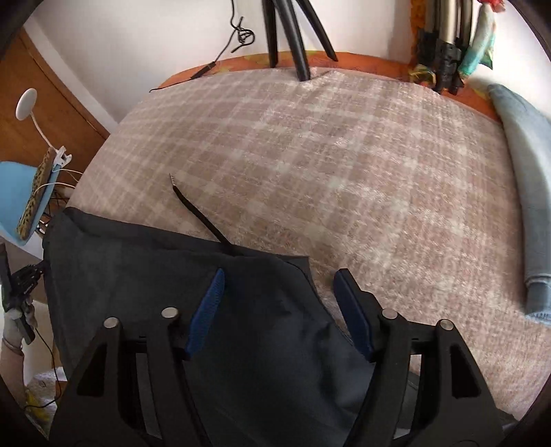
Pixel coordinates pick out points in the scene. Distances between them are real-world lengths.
How far is the spot at pixel (318,43) from the spot at pixel (218,55)? -> approx. 23.4 cm
From the spot at pixel (224,318), how far is the spot at pixel (351,298)? -> approx. 7.5 cm
Say the depth of the spot at pixel (351,298). -> approx. 8.2 cm
